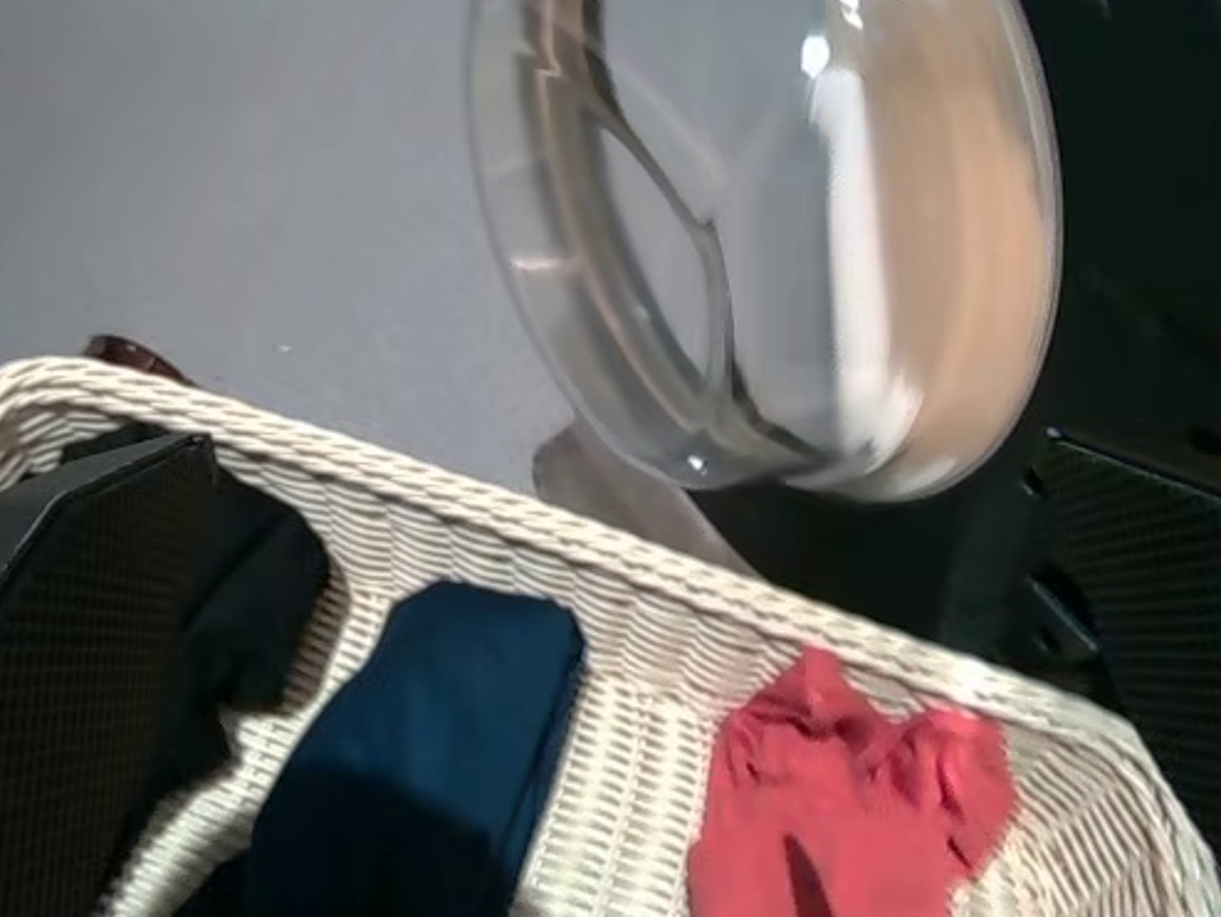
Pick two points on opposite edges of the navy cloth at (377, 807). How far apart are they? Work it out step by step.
True size: about 8.1 cm
Edges: (297, 749), (509, 903)
Apparent size = sqrt((509 - 297)^2 + (903 - 749)^2) = 262 px
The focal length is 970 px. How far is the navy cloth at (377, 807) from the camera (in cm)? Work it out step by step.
Depth = focal length * true size / apparent size = 970 * 8.1 / 262 = 30.0 cm
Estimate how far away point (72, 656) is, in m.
0.078
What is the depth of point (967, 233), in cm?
29.0
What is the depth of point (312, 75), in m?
1.171
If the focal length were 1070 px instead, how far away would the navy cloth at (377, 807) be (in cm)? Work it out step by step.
Depth = focal length * true size / apparent size = 1070 * 8.1 / 262 = 33.1 cm
